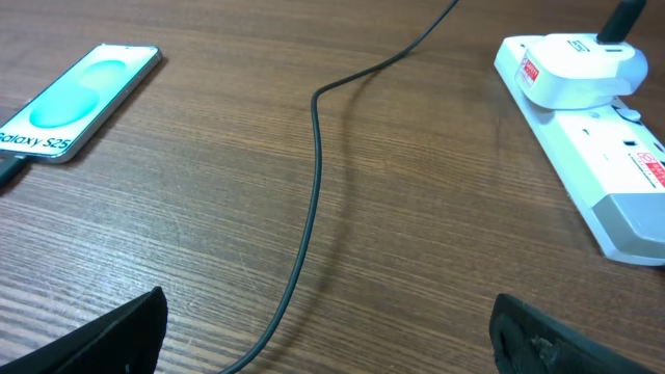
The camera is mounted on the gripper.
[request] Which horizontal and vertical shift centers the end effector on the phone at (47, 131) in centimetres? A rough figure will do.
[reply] left 21, then up 1
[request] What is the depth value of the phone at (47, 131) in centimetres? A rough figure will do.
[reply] 24
